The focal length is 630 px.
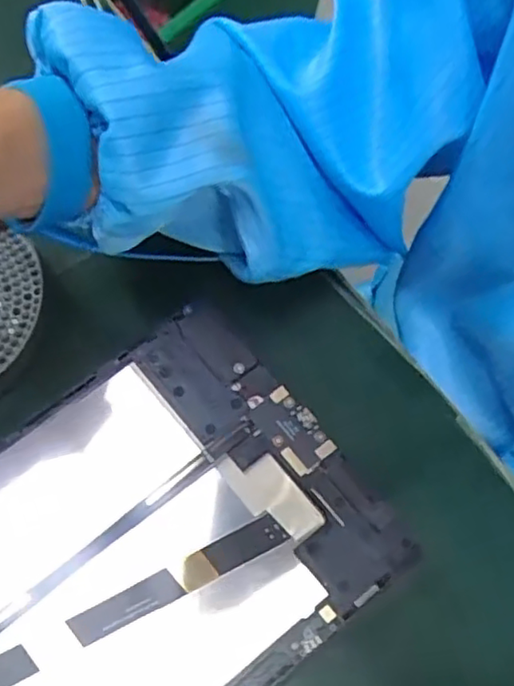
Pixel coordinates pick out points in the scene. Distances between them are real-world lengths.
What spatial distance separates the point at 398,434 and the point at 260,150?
5.39 inches

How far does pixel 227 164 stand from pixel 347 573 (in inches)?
6.34

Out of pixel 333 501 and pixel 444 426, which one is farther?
pixel 444 426

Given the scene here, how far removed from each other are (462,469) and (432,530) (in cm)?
3.2

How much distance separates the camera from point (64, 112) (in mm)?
239

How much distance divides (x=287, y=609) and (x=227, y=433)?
0.253 feet

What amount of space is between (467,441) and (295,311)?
10.3 cm

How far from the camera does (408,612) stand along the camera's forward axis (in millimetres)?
265

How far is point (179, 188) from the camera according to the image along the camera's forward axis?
236 millimetres

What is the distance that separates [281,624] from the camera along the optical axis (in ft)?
0.776

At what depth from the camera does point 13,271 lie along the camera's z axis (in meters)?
0.309

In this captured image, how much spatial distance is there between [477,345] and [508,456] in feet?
0.202

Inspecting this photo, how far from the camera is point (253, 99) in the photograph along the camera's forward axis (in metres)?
0.258

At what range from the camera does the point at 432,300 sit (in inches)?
14.61

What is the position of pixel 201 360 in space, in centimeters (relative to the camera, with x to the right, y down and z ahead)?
(-2.4, 1.0, 27.6)

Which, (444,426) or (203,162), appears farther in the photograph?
(444,426)

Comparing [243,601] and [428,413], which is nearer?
[243,601]

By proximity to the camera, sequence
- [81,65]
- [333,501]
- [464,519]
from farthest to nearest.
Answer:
[464,519] → [333,501] → [81,65]

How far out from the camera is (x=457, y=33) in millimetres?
283

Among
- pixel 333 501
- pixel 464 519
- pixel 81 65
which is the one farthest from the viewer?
pixel 464 519

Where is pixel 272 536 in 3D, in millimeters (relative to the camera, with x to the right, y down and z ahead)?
(7, 80, 251)

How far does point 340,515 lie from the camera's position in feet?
0.844

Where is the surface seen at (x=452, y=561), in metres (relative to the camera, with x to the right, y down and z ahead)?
(0.088, 0.099, 0.277)
